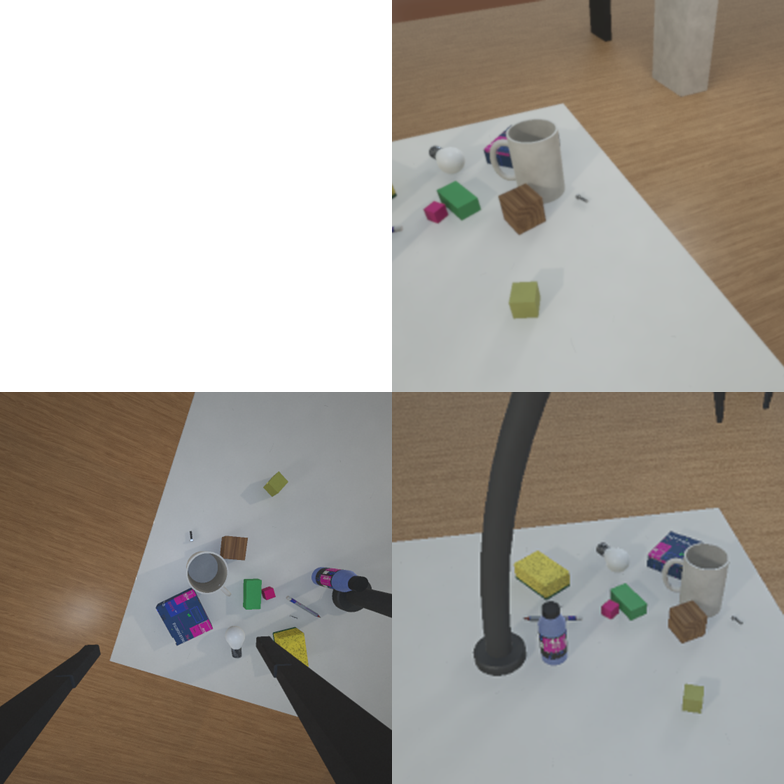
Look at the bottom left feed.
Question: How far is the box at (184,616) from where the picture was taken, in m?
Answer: 0.45 m

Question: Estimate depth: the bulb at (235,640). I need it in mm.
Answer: 449 mm

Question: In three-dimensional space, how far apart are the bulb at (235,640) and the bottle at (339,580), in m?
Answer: 0.25 m

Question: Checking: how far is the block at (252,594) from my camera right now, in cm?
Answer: 45 cm

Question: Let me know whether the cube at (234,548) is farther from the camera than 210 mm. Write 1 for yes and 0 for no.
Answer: 1

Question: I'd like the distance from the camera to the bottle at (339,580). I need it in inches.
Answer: 15 in

